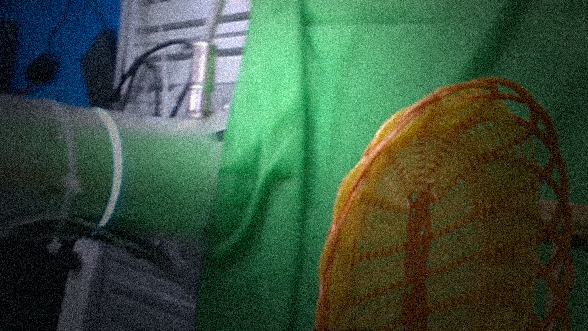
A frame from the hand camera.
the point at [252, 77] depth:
631 millimetres.
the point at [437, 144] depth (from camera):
235 millimetres.
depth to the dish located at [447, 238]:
242 millimetres.
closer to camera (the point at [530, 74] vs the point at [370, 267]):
The point at [370, 267].
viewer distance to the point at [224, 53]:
705 millimetres.
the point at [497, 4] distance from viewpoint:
469 millimetres.
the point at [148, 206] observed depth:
570 millimetres.
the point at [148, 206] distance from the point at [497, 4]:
350 millimetres.
